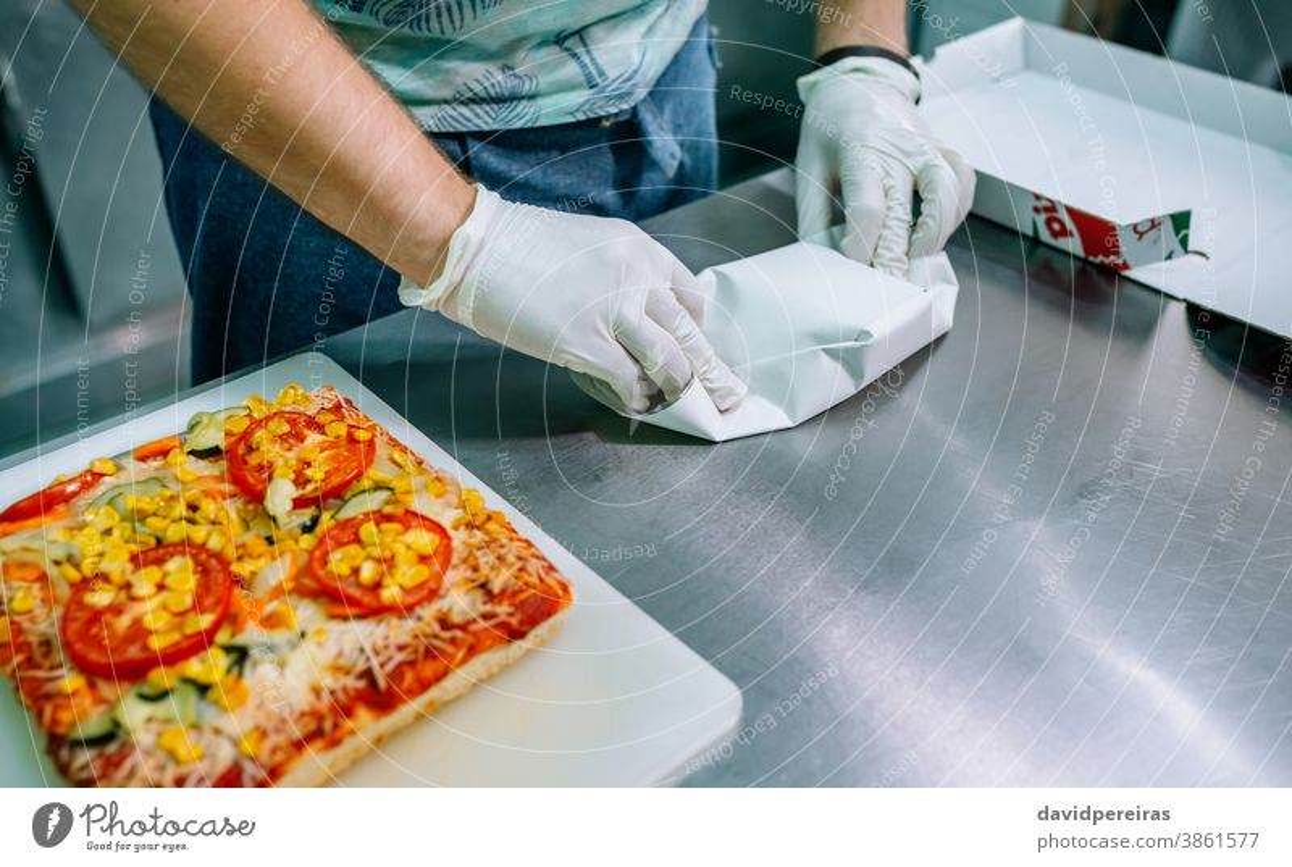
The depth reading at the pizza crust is 67.4cm.
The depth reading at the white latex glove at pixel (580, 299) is 80.9cm.
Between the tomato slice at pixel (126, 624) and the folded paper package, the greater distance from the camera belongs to the folded paper package.
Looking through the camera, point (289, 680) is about 65.6cm away.
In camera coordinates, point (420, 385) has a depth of 86.6cm.
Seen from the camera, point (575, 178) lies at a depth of 101.8cm.
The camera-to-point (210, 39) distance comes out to 74.0cm.
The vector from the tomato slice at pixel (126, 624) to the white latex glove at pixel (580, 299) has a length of 28.3cm.
